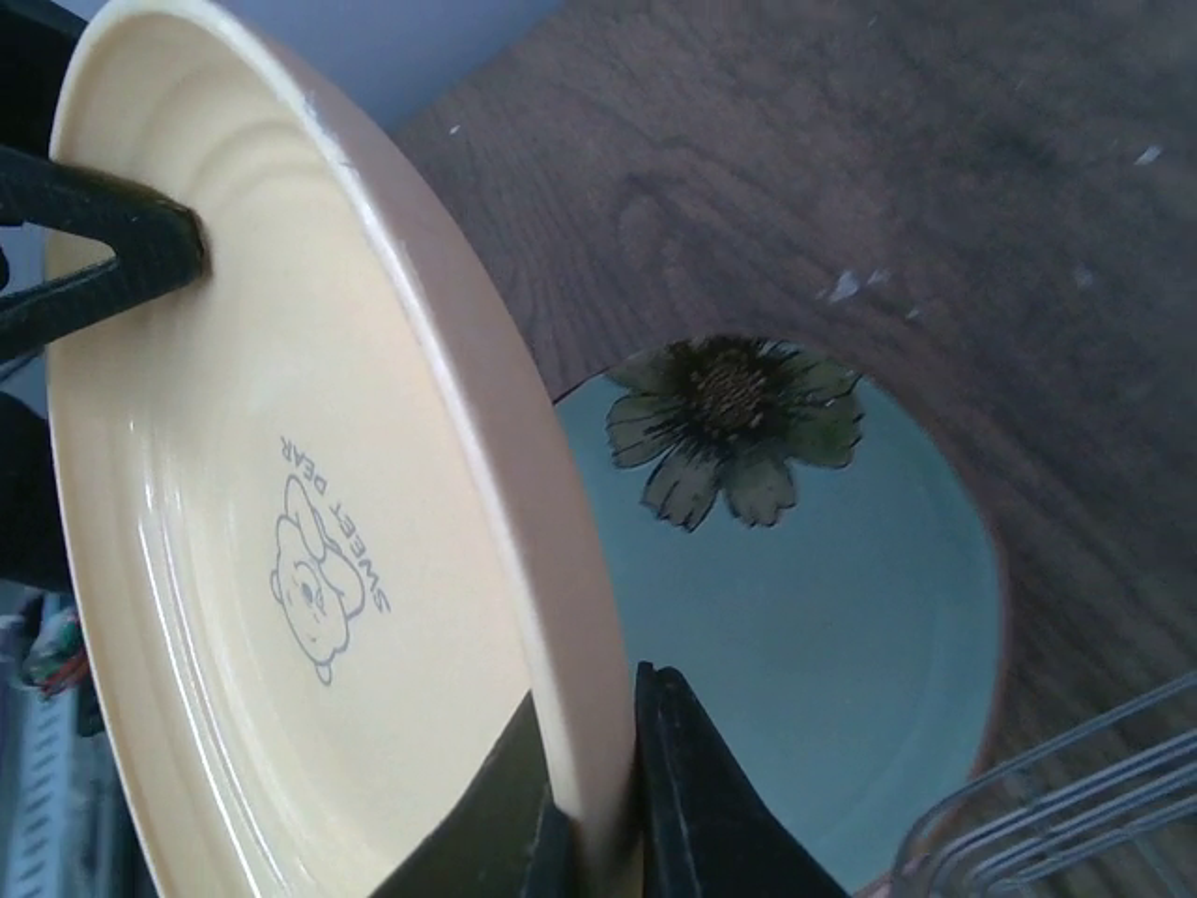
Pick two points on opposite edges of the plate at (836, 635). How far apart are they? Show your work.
True size ≈ 18.0 cm
Edge pixels: (616, 371), (977, 760)
Apparent size = √((977 - 616)² + (760 - 371)²) = 531 px
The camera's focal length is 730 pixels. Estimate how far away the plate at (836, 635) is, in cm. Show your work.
Distance from the camera = focal length × true size / apparent size = 730 × 18.0 / 531 = 24.7 cm
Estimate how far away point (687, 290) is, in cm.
35.1
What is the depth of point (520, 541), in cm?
6.2
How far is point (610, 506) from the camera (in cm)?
28.9
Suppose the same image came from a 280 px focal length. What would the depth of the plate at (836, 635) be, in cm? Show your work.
Distance from the camera = focal length × true size / apparent size = 280 × 18.0 / 531 = 9.5 cm
